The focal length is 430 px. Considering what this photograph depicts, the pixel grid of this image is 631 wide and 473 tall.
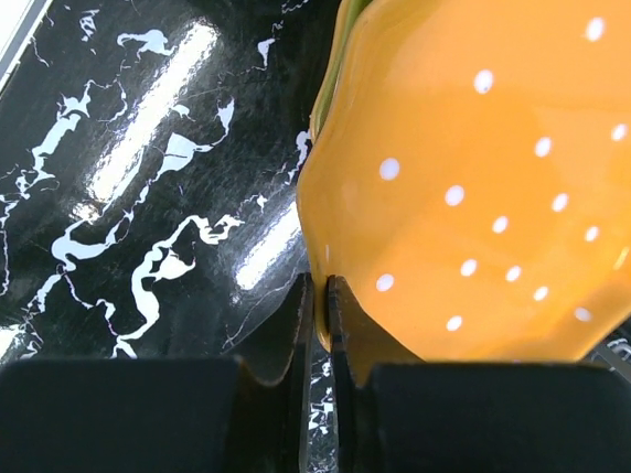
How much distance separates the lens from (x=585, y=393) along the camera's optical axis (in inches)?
1.25

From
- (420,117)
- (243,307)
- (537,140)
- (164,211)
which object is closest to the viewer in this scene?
(420,117)

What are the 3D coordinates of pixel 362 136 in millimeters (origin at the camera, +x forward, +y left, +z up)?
(165, -18, 39)

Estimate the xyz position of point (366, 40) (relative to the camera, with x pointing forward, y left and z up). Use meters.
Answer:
(0.153, -0.018, 0.071)

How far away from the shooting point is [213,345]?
9.97 inches

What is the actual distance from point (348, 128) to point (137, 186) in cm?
11.1

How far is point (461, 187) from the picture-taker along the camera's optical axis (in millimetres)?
189

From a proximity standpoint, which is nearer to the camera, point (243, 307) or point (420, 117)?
point (420, 117)

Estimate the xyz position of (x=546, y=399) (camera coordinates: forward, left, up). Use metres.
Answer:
(0.032, -0.017, -0.012)

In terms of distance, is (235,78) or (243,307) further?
(243,307)

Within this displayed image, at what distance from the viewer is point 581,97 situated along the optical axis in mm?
189

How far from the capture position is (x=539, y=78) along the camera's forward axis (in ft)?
0.59

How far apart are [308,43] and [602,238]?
176mm

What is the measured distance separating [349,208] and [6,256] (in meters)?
0.18

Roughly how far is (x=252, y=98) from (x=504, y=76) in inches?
4.38

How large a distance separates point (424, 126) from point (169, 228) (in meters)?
0.13

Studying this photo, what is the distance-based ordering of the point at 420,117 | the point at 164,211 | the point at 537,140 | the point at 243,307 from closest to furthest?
the point at 420,117 → the point at 537,140 → the point at 164,211 → the point at 243,307

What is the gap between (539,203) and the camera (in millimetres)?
203

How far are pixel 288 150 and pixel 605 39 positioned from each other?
149 millimetres

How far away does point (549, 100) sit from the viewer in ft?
0.61

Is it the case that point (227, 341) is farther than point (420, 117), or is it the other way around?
point (227, 341)

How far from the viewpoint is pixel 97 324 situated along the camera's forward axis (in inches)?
9.45

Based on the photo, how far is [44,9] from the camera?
0.579 ft
